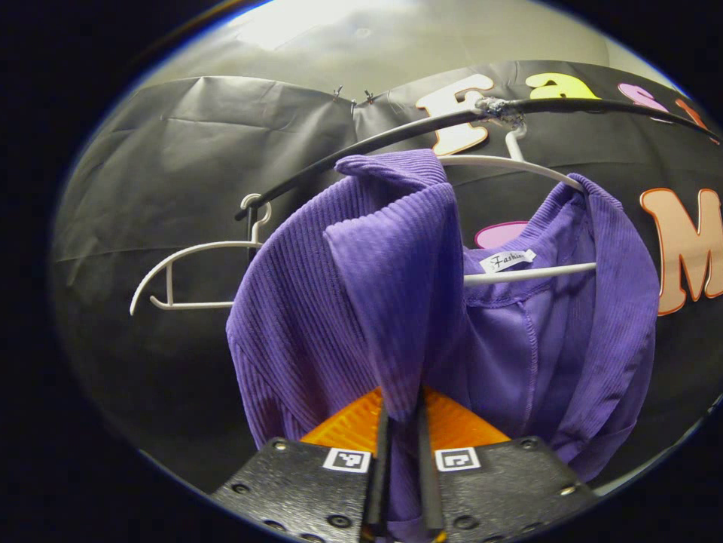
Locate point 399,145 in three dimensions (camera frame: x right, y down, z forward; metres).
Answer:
(0.104, -0.465, 0.677)

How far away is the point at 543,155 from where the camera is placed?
1.215 ft

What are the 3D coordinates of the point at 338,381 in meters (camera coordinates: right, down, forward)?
(-0.016, 0.072, 0.127)

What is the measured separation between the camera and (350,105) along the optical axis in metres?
0.836

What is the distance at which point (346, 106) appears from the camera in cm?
81.0

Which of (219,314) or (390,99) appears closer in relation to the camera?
(219,314)

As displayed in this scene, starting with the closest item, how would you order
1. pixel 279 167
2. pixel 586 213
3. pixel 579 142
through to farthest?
pixel 586 213, pixel 579 142, pixel 279 167

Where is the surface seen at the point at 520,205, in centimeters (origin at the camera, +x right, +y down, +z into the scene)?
(34.6, -17.3, 43.1)

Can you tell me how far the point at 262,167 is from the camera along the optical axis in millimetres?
514

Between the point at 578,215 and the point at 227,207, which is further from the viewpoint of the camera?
the point at 227,207

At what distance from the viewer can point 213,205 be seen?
0.418m

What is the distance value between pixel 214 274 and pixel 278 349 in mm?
371

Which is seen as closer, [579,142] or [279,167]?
[579,142]

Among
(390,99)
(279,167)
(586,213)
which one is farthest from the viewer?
(390,99)

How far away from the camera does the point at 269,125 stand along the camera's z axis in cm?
54.7

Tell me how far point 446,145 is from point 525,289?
1.943 ft

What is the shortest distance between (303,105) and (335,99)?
0.710 ft

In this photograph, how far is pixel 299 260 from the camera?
122 millimetres

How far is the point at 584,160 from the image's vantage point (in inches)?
11.75

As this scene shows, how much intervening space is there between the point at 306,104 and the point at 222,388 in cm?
97.8

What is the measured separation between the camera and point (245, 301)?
0.406 feet

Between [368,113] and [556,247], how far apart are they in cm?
99.1

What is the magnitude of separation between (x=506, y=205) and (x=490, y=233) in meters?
0.086
